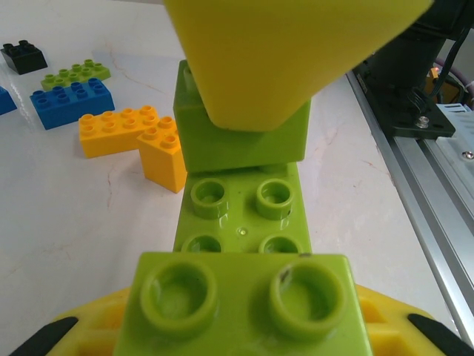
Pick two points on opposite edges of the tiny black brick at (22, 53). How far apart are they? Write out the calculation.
True size ≈ 3.7 cm
Opposite edges: (19, 42), (28, 72)
Apparent size = √((28 - 19)² + (72 - 42)²) = 31 px
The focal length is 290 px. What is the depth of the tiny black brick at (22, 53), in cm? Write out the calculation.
Depth = focal length × true size / apparent size = 290 × 3.7 / 31 = 34.6 cm
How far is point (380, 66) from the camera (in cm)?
32.8
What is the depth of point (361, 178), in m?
0.241
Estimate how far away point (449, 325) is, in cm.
16.1
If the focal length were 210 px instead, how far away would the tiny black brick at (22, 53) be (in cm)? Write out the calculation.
Depth = focal length × true size / apparent size = 210 × 3.7 / 31 = 25.1 cm
